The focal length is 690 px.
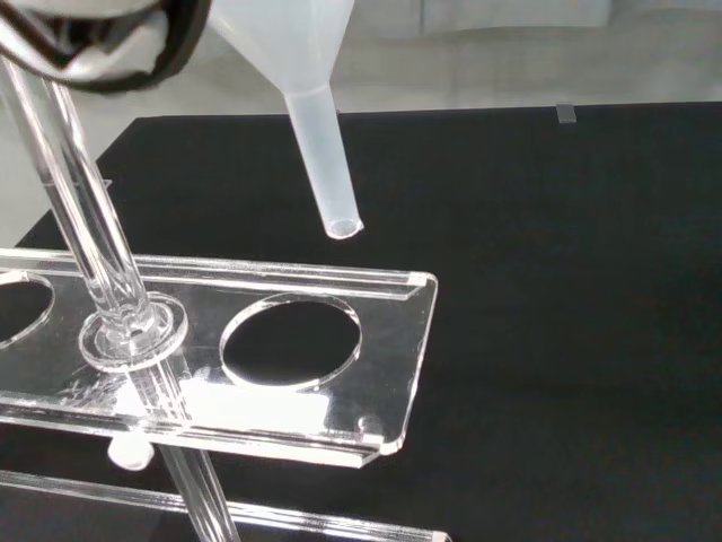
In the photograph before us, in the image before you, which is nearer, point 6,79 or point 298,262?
point 6,79

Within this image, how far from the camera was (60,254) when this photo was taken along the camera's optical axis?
273 millimetres

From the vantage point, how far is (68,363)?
0.734ft

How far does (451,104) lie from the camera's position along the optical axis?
0.860 meters

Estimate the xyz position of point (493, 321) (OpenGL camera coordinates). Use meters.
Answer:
(0.092, -0.035, -0.493)

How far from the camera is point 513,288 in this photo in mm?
519

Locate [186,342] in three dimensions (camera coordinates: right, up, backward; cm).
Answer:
(-5.8, -2.3, -22.7)

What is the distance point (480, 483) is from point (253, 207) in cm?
35.5

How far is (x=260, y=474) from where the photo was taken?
0.408 meters

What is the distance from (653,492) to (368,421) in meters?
0.252

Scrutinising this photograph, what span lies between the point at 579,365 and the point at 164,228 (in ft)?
1.253

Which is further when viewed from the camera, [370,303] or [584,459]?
[584,459]

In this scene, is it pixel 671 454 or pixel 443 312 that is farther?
pixel 443 312

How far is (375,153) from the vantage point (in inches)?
27.81

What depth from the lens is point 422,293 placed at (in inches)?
9.26

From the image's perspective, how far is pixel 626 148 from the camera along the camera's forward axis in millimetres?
663

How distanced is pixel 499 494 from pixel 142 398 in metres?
0.240
